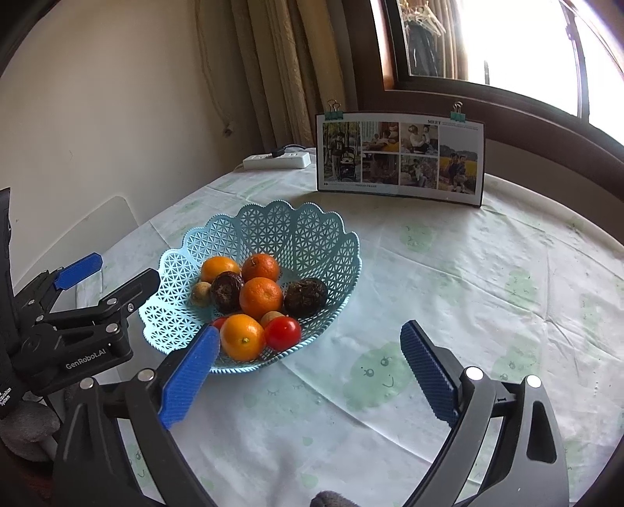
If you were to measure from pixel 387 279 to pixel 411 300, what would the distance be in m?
0.037

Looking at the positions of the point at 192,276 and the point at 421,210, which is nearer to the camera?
the point at 192,276

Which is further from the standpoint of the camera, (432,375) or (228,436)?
(228,436)

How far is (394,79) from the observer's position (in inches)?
26.01

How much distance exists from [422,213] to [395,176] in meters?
0.083

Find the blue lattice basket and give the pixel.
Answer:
(312,234)

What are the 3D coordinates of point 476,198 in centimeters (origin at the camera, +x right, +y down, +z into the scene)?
(27.8, -9.8, 32.1)

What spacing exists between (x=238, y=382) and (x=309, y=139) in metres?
0.823

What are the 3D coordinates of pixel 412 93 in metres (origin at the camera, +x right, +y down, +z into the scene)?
(0.332, -0.531, 0.593)

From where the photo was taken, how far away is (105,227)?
1.980 feet

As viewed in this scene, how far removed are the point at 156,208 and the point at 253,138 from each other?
19.37 inches

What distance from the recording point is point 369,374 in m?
0.169

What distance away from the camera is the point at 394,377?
16.2cm

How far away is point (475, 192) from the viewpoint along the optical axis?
0.319 metres

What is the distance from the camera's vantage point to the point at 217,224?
288mm

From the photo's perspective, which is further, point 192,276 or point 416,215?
point 416,215

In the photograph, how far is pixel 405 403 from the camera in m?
0.144

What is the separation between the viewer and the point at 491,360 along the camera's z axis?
149 mm
